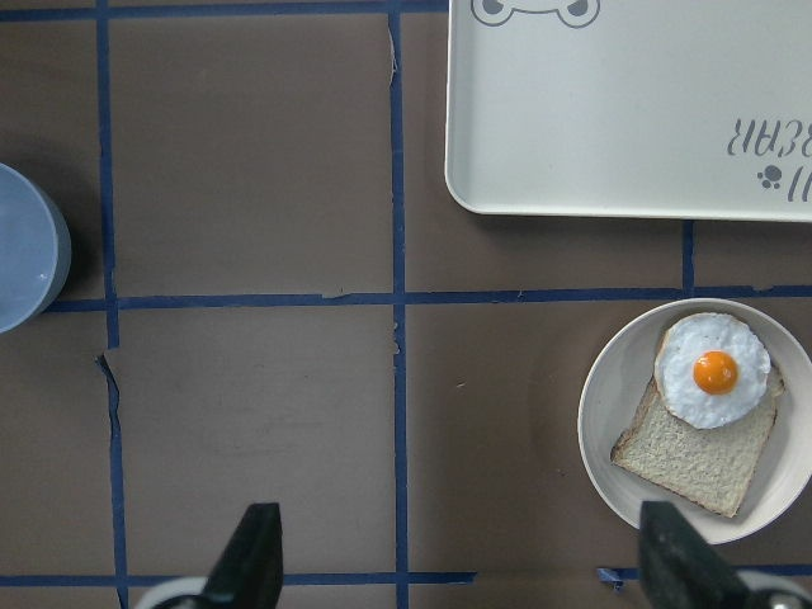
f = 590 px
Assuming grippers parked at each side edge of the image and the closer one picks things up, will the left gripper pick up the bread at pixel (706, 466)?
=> no
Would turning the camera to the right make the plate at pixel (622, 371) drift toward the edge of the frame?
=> no
